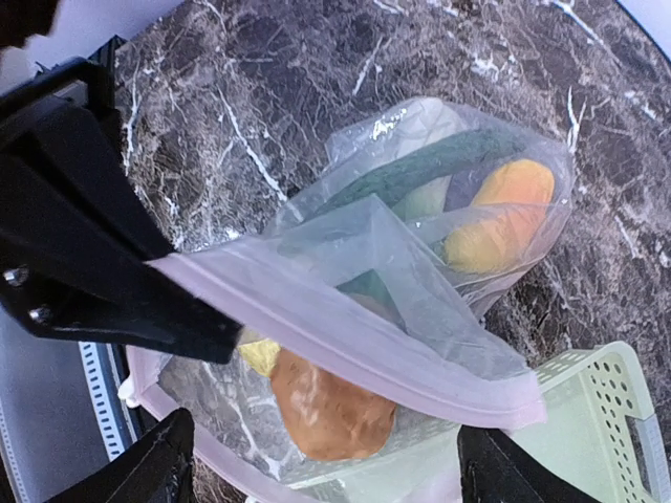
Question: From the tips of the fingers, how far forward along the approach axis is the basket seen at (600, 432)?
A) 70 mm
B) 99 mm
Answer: A

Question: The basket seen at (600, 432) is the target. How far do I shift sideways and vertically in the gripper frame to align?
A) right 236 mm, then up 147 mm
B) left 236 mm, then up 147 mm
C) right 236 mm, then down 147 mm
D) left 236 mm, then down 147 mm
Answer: C

